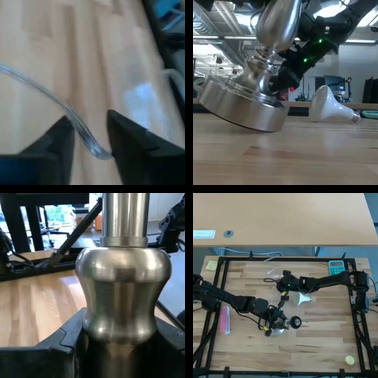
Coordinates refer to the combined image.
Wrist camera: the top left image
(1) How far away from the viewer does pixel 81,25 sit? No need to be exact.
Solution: 0.27 meters
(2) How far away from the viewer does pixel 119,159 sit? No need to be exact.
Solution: 0.09 meters
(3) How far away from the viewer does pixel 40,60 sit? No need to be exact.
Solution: 0.20 meters
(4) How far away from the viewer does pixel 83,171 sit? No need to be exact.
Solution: 0.17 meters
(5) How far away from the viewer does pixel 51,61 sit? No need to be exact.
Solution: 0.21 meters
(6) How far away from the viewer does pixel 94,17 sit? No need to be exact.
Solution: 0.29 meters
